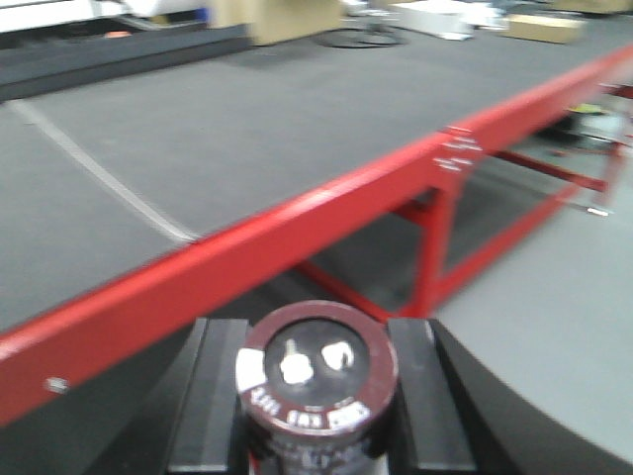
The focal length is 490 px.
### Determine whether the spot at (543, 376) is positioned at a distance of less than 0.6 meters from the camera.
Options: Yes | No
No

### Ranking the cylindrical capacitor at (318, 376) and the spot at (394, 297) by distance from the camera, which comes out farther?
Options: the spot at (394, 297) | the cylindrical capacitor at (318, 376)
the spot at (394, 297)

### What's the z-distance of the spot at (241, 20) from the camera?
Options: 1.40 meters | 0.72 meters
1.40 meters

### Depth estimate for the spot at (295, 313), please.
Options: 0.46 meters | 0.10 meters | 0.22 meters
0.10 meters

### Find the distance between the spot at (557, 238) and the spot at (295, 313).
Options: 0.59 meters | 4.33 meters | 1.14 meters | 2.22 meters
2.22 meters

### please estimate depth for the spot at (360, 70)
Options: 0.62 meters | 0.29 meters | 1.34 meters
1.34 meters

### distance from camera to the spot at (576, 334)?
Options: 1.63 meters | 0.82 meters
1.63 meters

